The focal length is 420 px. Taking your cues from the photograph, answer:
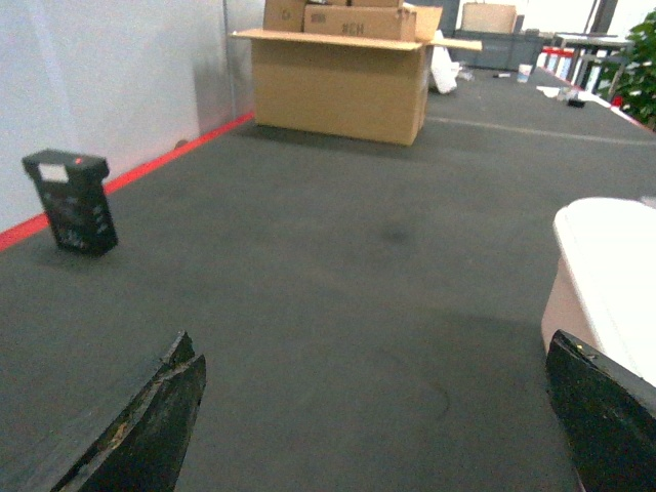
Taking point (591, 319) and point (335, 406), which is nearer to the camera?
point (591, 319)

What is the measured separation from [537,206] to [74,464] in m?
0.870

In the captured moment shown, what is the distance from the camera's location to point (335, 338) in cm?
45.9

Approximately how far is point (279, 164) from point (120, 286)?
0.494 metres

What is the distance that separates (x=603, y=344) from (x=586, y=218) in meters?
0.175

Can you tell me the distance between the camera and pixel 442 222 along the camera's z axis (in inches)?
28.32

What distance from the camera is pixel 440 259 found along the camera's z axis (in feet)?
2.017

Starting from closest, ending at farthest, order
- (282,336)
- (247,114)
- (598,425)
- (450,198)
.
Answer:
(598,425), (282,336), (450,198), (247,114)

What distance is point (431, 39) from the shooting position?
106.3 cm

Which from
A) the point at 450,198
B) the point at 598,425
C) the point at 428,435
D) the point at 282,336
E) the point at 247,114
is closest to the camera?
the point at 598,425

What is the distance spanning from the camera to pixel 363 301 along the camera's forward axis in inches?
20.41

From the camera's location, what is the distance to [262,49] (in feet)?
3.457

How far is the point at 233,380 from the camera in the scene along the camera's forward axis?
40.3cm

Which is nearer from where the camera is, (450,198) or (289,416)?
(289,416)

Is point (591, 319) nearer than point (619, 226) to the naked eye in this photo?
Yes

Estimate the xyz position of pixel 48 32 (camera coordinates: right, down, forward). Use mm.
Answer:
(-449, -352, 648)

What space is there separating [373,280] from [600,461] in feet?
1.573

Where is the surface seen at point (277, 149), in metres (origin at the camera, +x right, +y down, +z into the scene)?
(-0.141, -0.262, 1.015)

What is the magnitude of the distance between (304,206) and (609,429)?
692mm

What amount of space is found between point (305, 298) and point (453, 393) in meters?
0.208

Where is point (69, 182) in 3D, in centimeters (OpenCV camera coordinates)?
(-33.9, -9.3, 52.5)

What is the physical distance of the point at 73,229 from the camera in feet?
1.851

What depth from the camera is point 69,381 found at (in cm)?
39.6
